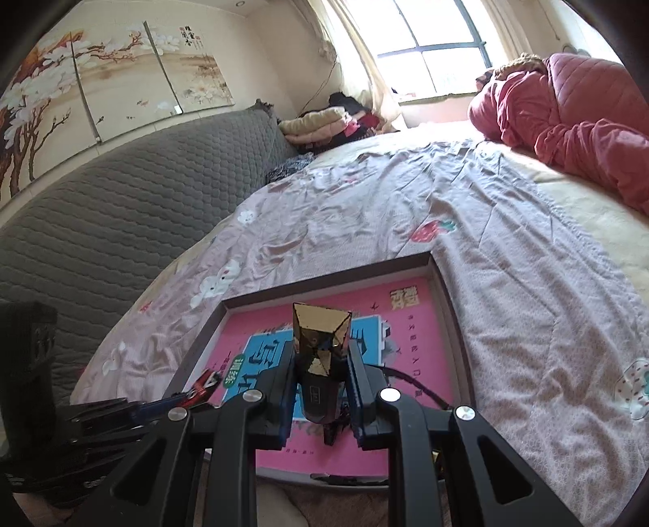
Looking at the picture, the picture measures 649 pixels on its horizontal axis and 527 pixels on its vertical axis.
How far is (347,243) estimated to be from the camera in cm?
40.7

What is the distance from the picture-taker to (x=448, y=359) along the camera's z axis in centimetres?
17.8

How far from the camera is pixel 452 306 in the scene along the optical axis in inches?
7.31

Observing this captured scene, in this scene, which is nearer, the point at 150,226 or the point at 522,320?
the point at 522,320

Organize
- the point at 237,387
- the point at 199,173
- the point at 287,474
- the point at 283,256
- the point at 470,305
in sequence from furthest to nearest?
the point at 199,173 → the point at 283,256 → the point at 237,387 → the point at 470,305 → the point at 287,474

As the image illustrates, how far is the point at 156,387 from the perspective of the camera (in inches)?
11.27

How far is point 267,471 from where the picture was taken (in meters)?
0.155

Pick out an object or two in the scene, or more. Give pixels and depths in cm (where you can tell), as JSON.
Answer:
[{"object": "bright window", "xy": [438, 48]}, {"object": "grey quilted headboard", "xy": [122, 227], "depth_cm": 64.4}]

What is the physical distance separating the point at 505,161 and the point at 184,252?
1.050m

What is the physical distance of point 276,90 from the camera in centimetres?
201.0

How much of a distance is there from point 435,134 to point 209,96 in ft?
4.890

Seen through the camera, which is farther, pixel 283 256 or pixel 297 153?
pixel 297 153

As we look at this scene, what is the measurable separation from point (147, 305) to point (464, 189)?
79.4 cm

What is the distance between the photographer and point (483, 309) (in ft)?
0.664

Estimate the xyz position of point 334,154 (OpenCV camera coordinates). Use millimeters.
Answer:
(74, -768, 1337)

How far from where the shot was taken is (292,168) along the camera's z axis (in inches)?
52.85

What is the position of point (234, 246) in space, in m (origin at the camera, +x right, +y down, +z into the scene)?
(-0.219, -0.094, 0.596)

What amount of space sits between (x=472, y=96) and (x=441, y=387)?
2.892m
